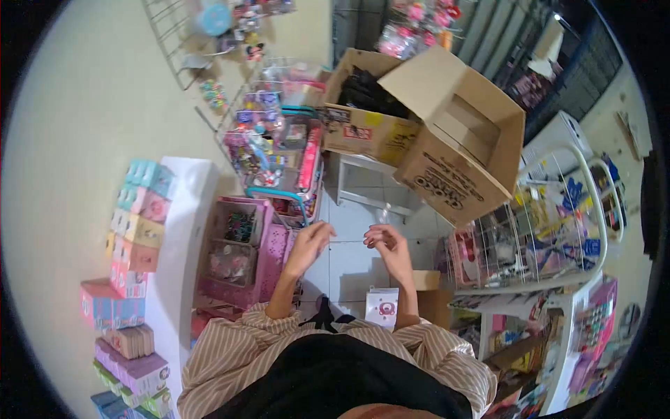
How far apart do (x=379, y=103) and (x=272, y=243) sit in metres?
0.67

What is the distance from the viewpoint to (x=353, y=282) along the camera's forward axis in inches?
53.17

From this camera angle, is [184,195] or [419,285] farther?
[419,285]

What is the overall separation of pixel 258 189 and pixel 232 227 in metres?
0.26

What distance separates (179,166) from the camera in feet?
1.16

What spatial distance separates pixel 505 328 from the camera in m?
0.58

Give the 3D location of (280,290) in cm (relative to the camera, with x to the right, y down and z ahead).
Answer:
(-8.7, 15.2, 35.3)

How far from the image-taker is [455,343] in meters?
0.24

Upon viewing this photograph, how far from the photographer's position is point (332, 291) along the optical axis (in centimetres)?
128.7

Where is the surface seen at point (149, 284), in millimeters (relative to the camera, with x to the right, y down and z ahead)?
(-345, 153, 278)

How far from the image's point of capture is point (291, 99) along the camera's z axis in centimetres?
91.5

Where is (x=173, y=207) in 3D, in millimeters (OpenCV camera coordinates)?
(-296, 4, 328)

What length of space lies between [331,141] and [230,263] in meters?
0.54

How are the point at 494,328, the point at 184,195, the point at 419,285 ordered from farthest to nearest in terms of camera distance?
the point at 419,285 → the point at 494,328 → the point at 184,195

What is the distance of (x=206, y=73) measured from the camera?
1.288ft

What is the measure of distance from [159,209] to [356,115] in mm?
574

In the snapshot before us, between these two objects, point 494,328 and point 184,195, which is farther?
point 494,328

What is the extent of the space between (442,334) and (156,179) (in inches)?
21.56

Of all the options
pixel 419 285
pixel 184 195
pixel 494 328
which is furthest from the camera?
pixel 419 285

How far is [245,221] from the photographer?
56.6cm

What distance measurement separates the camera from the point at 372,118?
2.003 feet

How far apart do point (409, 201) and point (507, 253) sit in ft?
2.87
